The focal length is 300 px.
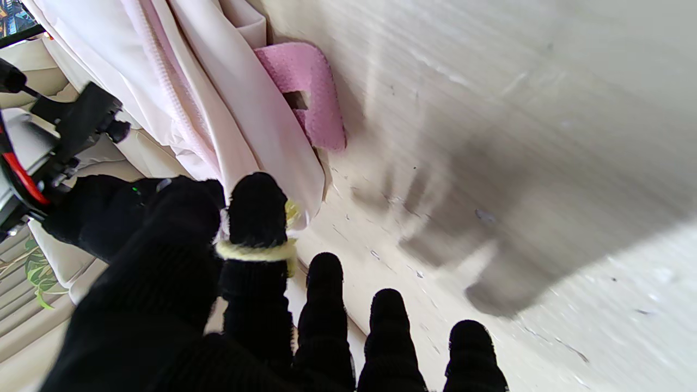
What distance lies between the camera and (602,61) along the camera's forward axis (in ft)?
0.193

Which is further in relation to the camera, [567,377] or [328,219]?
[328,219]

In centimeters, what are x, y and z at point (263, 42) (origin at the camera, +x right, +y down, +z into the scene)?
(-3.6, -8.1, 15.0)

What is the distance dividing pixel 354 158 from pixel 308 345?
96 millimetres

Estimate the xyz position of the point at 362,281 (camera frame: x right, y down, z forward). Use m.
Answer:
(0.031, 0.085, 0.316)

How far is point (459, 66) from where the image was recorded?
0.274ft

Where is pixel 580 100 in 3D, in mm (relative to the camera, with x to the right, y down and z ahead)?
(55, -23, 66)

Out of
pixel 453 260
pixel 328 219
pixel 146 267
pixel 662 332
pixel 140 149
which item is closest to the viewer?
pixel 146 267

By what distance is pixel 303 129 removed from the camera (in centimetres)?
16.9

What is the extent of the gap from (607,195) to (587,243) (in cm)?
1.9

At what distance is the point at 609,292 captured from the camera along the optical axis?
3.55 inches

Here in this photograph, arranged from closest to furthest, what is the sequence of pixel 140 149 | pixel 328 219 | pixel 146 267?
pixel 146 267 → pixel 328 219 → pixel 140 149

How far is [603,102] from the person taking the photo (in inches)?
2.47

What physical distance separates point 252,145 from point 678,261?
160 millimetres

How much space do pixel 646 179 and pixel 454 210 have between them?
0.062 metres

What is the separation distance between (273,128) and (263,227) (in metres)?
0.082

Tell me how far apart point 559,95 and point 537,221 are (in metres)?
0.043

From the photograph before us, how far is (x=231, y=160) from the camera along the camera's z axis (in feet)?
0.496

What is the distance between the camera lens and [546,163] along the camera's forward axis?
81mm

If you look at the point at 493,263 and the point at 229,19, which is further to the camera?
the point at 229,19

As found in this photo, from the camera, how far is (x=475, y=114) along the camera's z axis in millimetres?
89

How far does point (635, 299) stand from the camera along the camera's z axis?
0.085m

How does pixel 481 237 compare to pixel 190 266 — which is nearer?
pixel 190 266
